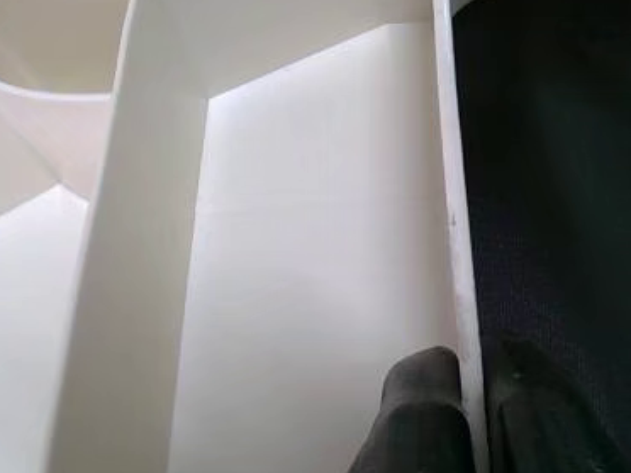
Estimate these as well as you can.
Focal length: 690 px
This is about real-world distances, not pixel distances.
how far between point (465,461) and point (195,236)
~12 centimeters
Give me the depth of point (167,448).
~15 centimeters
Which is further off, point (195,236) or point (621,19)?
point (621,19)
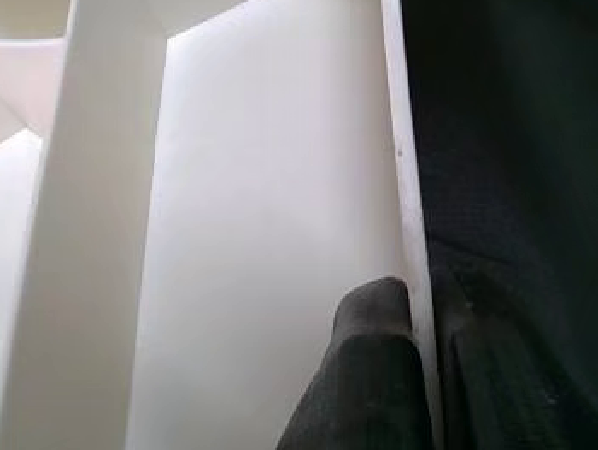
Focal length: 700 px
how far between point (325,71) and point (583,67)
~7 centimeters
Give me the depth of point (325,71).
~17 centimeters
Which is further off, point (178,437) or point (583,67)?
point (583,67)
